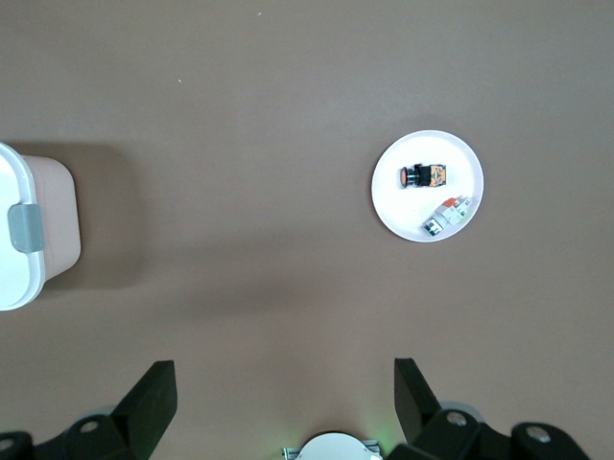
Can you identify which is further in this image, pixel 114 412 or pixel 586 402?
pixel 586 402

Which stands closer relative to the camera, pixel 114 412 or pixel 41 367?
pixel 114 412

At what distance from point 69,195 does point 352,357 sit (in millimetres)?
566

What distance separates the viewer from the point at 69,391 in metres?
0.705

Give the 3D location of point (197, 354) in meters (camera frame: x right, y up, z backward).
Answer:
(-0.209, -0.229, -0.689)

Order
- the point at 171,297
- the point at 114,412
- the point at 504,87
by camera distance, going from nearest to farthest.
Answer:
the point at 114,412, the point at 504,87, the point at 171,297

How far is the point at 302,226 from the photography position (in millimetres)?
645

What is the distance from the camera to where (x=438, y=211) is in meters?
0.625

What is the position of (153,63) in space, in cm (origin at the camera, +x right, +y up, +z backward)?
(-25.4, 27.5, -60.2)

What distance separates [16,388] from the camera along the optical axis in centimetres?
70.5

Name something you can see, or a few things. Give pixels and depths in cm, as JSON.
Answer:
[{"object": "switch", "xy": [419, 176], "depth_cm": 60.4}, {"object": "box", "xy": [28, 227], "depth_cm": 49.1}]

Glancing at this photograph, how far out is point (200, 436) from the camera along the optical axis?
2.358 ft

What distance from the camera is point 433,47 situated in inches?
23.37

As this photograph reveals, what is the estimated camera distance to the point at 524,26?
1.923 feet

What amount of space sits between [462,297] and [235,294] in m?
0.408

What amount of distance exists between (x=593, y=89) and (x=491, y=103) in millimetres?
165

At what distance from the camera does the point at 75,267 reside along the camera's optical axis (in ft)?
2.173

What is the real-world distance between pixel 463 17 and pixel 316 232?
1.376 feet
